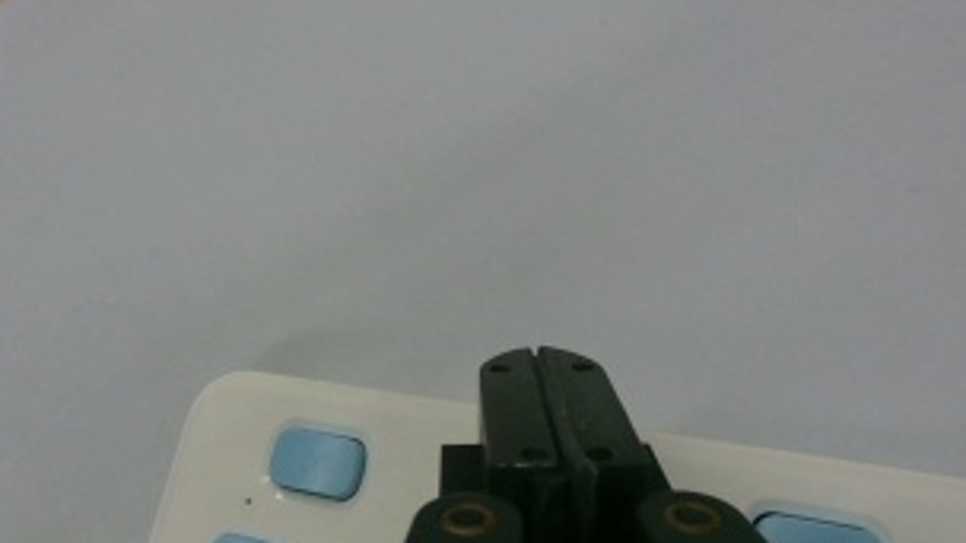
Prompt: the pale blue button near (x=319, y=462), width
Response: 1.2 cm

